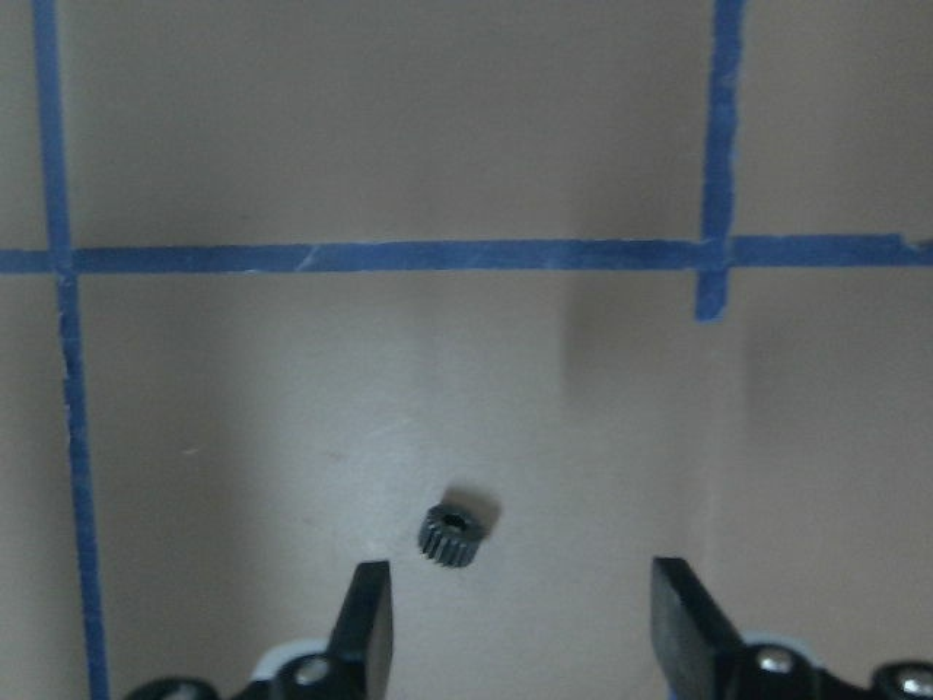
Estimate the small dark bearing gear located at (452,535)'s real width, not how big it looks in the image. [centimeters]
2.1
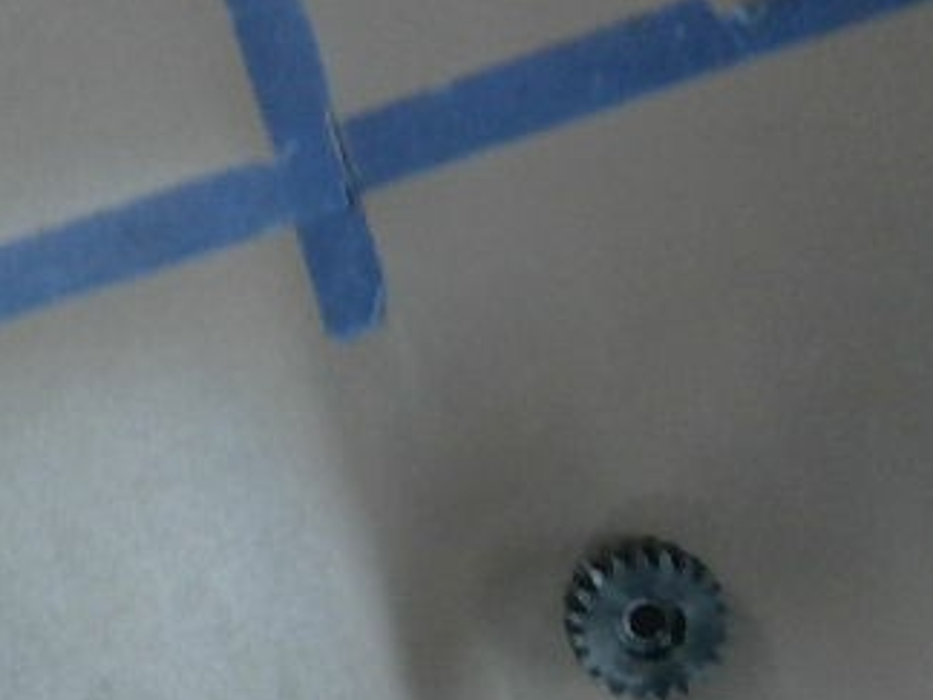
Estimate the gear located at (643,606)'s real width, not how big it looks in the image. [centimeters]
2.2
